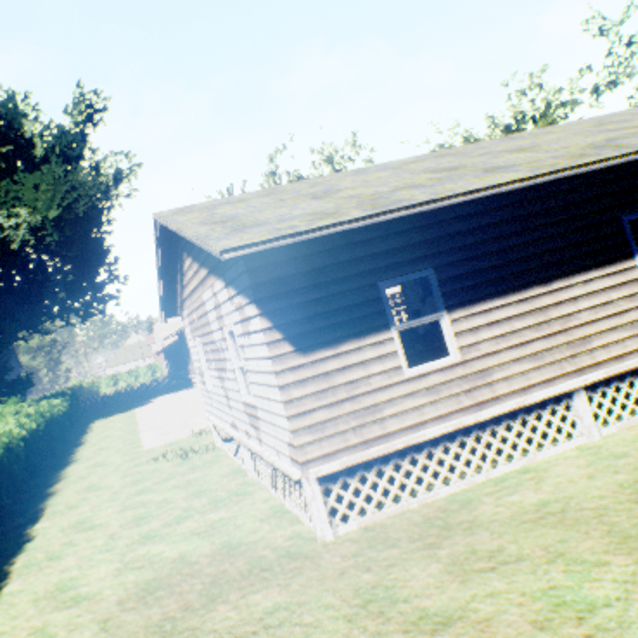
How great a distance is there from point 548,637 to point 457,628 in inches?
32.3

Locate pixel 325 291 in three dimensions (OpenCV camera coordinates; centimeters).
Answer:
(6, -46, 900)

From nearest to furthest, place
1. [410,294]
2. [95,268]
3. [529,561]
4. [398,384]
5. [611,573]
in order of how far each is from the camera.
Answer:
[611,573]
[529,561]
[398,384]
[410,294]
[95,268]

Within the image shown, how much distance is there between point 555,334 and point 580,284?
3.47 ft

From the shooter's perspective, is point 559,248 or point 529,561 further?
point 559,248

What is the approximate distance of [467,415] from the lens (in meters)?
9.64

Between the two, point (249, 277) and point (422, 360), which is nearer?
point (249, 277)

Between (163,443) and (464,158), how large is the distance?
589 inches

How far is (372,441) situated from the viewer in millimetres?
9067

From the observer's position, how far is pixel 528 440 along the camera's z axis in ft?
37.1

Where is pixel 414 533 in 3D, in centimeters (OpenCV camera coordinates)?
(127, 300, 830)

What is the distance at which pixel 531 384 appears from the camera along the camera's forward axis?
10122 millimetres

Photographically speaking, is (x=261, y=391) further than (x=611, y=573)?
Yes

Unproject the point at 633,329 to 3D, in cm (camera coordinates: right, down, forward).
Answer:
(549, 14, 1093)

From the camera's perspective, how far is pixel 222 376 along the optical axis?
43.7 ft

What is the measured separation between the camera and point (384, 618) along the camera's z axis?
250 inches

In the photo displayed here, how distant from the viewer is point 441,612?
6.24 metres

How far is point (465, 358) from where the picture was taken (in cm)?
974

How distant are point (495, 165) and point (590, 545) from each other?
6628 mm

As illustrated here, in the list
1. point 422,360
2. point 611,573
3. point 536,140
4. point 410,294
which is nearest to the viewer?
point 611,573

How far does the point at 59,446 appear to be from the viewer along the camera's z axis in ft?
93.0

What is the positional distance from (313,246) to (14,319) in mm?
35727

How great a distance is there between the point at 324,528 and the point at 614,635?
412cm
